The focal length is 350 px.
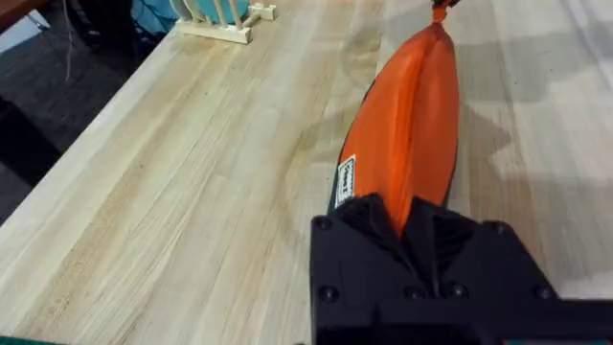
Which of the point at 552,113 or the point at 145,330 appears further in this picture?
the point at 552,113

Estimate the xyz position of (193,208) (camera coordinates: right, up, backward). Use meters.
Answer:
(-0.097, -0.029, -0.309)

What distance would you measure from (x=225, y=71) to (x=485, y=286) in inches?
15.94

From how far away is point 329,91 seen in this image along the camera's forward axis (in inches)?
15.34

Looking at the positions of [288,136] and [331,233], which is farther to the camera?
[288,136]

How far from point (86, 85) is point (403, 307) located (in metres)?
2.493

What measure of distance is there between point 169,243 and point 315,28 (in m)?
0.347

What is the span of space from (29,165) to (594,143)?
1.446 meters

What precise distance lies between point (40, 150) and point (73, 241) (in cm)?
112.4

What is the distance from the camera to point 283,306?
24.5cm

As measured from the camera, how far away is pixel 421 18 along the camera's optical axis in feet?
1.518

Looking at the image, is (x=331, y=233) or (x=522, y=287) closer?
(x=522, y=287)

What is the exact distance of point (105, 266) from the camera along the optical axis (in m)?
0.282

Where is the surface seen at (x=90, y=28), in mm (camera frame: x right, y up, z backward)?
(-1383, 958, -2260)

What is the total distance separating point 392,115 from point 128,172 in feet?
0.922

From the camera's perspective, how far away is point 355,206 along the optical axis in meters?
0.147

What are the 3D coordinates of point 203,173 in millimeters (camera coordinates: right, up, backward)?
(-96, 2, -334)

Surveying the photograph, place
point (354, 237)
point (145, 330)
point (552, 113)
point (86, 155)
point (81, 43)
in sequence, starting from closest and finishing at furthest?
1. point (354, 237)
2. point (145, 330)
3. point (552, 113)
4. point (86, 155)
5. point (81, 43)

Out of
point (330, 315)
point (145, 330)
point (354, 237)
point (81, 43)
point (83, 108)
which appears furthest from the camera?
point (81, 43)

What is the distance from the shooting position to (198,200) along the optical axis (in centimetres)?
31.4

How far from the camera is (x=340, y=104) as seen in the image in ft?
1.223

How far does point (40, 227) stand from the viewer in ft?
1.041

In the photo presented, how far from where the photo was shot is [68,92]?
2091 millimetres
